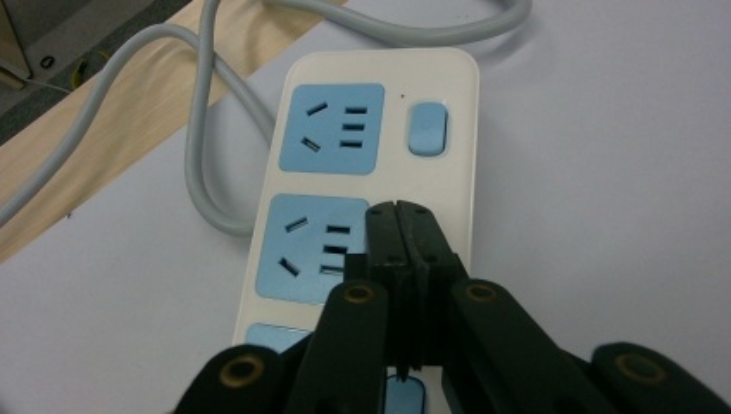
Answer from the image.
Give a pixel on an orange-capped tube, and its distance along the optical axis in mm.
no orange-capped tube in this image

Does this frame include the blue switch?
yes

